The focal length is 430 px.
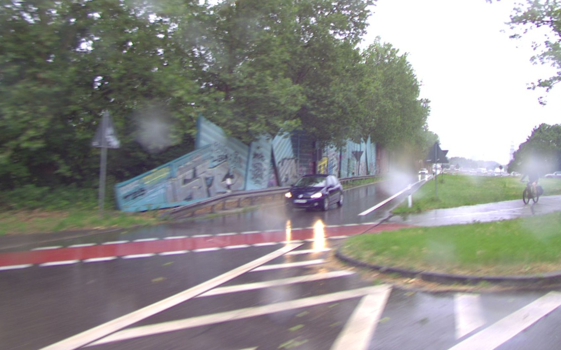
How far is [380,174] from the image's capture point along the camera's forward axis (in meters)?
53.0

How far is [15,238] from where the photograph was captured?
9.77 metres

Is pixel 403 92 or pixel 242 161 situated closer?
pixel 242 161

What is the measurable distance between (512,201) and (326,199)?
31.5ft

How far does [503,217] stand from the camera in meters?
14.0

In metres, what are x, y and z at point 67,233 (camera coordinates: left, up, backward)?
(5.25, -1.38, -10.55)

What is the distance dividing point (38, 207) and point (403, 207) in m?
13.3

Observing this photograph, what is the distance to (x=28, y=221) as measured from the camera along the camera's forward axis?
37.4 feet

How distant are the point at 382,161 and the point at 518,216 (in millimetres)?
49309

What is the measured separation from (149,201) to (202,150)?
12.6 ft

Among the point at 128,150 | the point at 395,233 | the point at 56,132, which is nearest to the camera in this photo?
the point at 395,233

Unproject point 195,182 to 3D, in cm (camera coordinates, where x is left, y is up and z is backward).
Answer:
(347, -30, -1750)

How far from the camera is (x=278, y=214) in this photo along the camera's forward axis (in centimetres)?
2238

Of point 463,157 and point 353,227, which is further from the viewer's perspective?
point 463,157

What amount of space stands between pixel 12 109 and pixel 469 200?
19081 mm

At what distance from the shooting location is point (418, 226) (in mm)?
11643

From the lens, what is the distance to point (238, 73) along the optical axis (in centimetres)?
1957

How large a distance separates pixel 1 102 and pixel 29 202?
3.02 meters

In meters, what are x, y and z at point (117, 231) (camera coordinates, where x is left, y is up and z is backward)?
(4.47, -1.49, -11.83)

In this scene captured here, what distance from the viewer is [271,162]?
2533 cm

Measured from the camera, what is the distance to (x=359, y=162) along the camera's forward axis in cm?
4899

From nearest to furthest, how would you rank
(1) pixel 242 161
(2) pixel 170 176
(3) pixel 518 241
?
(3) pixel 518 241 < (2) pixel 170 176 < (1) pixel 242 161

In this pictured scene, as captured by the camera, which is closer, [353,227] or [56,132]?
[353,227]
